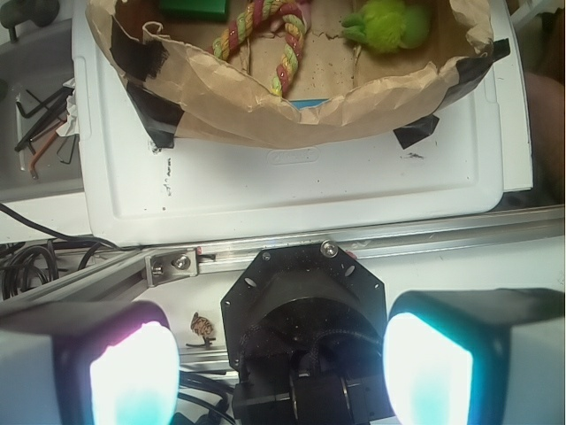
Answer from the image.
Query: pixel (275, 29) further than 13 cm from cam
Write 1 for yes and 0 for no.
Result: 1
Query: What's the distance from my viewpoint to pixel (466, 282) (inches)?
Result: Roughly 11.4 in.
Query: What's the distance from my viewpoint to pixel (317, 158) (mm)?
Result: Roughly 290 mm.
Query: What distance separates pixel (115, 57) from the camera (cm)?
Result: Roughly 17.0 cm.
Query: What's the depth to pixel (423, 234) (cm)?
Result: Roughly 28.6 cm.
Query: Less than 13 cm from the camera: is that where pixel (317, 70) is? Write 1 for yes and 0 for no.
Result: 0
